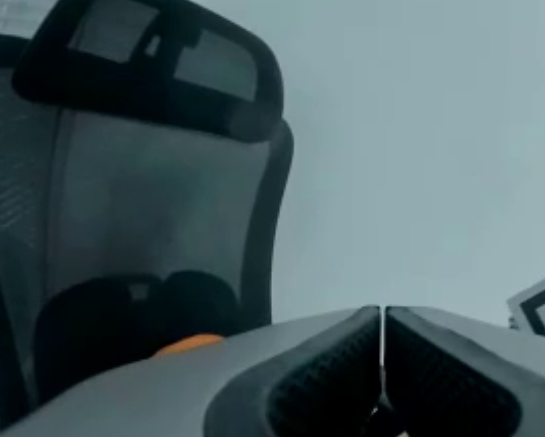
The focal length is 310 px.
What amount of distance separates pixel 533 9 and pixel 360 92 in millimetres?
556

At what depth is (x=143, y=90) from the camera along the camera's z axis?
15.82 inches

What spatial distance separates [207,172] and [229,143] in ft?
0.19

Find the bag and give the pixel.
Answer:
(190, 346)

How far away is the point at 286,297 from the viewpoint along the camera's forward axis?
836 mm

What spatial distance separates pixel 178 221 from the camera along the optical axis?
1.588ft

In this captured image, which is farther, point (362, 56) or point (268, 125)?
point (362, 56)

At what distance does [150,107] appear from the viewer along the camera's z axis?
0.42 m

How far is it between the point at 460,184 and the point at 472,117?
0.608 feet

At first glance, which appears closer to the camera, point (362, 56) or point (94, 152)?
point (94, 152)

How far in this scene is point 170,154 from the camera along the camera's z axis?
0.46 m

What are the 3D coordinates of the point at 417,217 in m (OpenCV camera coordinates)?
(0.371, 0.007, 0.747)

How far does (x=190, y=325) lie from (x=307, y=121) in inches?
18.18

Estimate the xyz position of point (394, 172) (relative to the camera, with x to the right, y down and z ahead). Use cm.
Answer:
(29.2, -10.7, 70.2)

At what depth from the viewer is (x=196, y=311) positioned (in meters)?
0.51

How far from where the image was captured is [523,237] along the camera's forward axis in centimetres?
75.4

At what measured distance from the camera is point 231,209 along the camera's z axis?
537 mm
